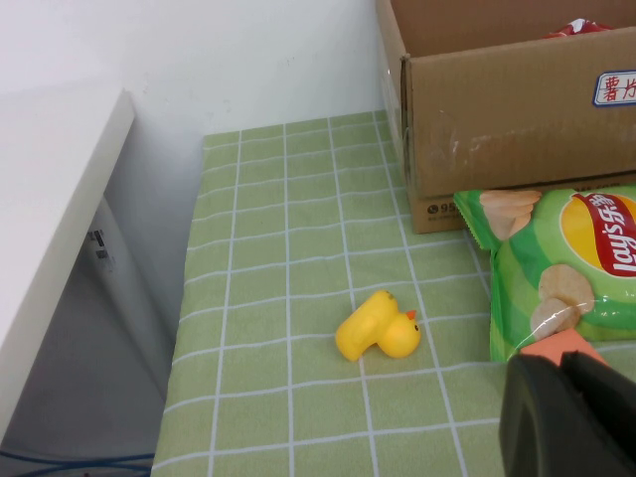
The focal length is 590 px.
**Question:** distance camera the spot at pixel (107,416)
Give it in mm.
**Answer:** About 721 mm from the camera.

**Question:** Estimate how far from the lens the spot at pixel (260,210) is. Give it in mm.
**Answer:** It's about 428 mm away.

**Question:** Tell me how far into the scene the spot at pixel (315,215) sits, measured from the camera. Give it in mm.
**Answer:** Somewhere near 414 mm.

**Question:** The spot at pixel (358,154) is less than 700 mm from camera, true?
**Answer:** Yes.

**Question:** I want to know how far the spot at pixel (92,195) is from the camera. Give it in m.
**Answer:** Its depth is about 0.401 m.

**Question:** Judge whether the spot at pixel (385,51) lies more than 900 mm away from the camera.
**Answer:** No.

